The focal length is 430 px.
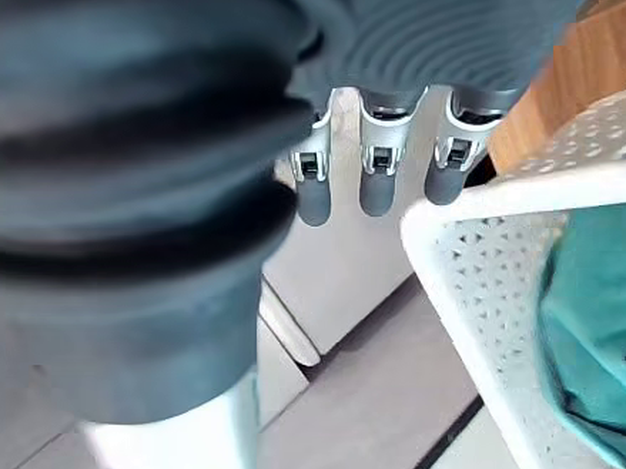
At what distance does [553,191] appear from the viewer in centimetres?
17.5

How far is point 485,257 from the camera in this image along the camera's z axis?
239mm

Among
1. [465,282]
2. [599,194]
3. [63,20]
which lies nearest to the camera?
[63,20]

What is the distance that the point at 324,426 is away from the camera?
1.346 feet

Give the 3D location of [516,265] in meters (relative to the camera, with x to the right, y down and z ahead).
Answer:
(0.124, 0.019, 0.250)

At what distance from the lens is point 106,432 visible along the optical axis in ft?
0.232

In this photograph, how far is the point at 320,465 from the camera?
0.395 m

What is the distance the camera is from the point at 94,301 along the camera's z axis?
55mm

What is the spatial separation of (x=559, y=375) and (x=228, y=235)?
0.257 metres

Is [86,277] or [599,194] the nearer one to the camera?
[86,277]

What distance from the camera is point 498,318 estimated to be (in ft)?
0.780

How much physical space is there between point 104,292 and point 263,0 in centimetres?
3.8

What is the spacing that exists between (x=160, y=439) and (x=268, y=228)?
38 mm

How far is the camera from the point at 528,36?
74mm

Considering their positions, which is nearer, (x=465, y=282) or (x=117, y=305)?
(x=117, y=305)

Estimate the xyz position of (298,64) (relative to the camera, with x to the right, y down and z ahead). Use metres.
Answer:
(-0.002, -0.024, 0.062)

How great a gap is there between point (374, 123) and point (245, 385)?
103mm

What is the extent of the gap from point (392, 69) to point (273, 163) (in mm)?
29

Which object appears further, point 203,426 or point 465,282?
point 465,282

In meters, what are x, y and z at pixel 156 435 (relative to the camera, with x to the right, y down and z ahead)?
(-0.025, 0.032, 0.071)

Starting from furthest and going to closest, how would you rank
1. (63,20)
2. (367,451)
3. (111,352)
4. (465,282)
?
(367,451) → (465,282) → (111,352) → (63,20)

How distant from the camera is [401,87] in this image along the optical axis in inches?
3.29

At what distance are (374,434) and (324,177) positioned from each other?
1.024 feet
